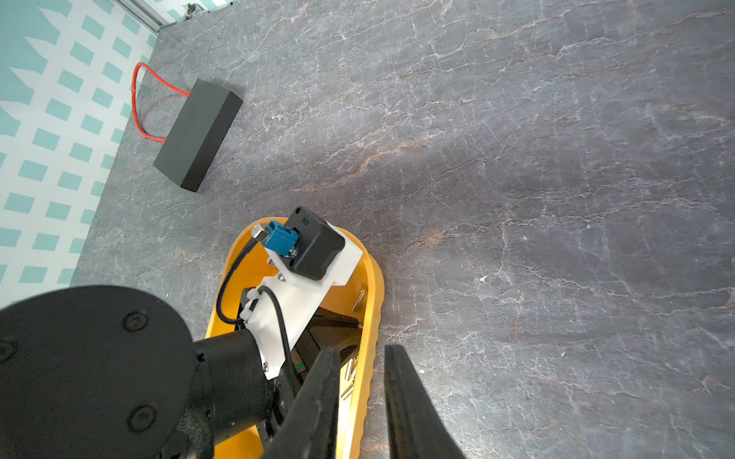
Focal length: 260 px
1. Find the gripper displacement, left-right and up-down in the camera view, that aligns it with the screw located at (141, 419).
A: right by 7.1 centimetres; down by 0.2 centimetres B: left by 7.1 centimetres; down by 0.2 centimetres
B
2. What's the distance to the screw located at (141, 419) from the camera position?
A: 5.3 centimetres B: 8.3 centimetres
B
